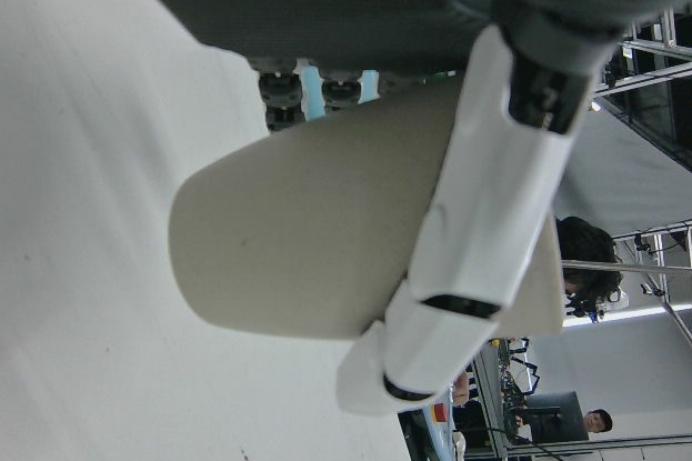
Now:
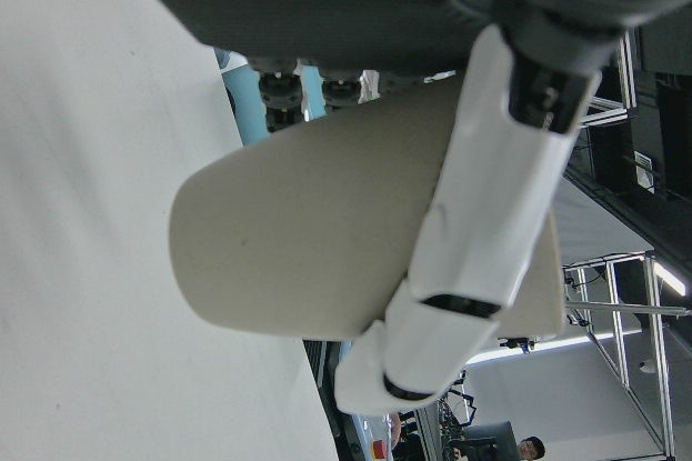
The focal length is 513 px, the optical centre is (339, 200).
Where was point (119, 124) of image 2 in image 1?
[165, 63]
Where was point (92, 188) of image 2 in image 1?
[138, 127]
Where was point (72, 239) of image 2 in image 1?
[117, 178]
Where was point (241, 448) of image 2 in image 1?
[298, 402]
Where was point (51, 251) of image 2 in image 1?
[95, 189]
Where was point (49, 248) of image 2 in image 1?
[92, 186]
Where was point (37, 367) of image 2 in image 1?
[82, 307]
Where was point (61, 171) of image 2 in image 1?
[104, 107]
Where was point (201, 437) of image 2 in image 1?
[256, 388]
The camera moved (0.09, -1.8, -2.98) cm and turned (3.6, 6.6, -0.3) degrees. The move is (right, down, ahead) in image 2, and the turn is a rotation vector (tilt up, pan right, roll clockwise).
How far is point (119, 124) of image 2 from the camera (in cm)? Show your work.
Same point in image 1: (165, 63)
Lens distortion: small
With the camera's turn undone = (165, 63) rotated by (-3.6, -6.6, 0.3) degrees = (100, 90)
Parallax in y = 90 - 124 = -34 px
Pixels from centre = 90 - 200 = -110 px
Depth = (focal length · move down - pixels from centre · move ahead) / parallax = (513 · (-1.8) - (-110) · (-2.98)) / (-34) = (-923.4 - 327.8) / (-34) = -1251.2 / (-34) = 36.8 cm
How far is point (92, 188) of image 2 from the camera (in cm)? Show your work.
Same point in image 1: (138, 127)
Lens distortion: small
With the camera's turn undone = (138, 127) rotated by (-3.6, -6.6, 0.3) degrees = (68, 155)
Parallax in y = 155 - 188 = -33 px
Pixels from centre = 155 - 200 = -45 px
Depth = (focal length · move down - pixels from centre · move ahead) / parallax = (513 · (-1.8) - (-45) · (-2.98)) / (-33) = (-923.4 - 134.1) / (-33) = -1057.5 / (-33) = 32.0 cm
